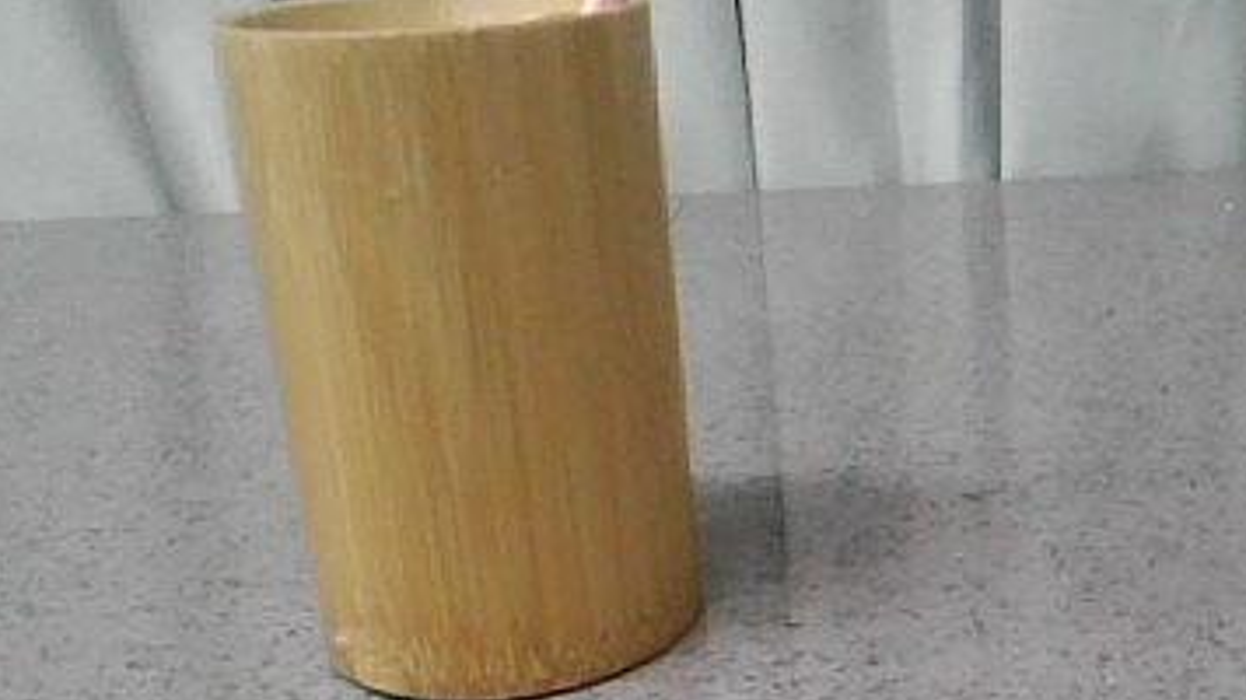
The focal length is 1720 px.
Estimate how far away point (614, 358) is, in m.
0.329
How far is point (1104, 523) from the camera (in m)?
0.410
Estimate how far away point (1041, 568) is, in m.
0.388
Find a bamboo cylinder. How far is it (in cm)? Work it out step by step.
Pixel: (453, 187)
Endpoints: (276, 361), (677, 323)
Span in the image = √((677 - 276)² + (361 - 323)²) = 403 px
True span ≈ 7.6 cm
Distance = focal length × true span / span in the image = 1720 × 7.6 / 403 = 32.4 cm
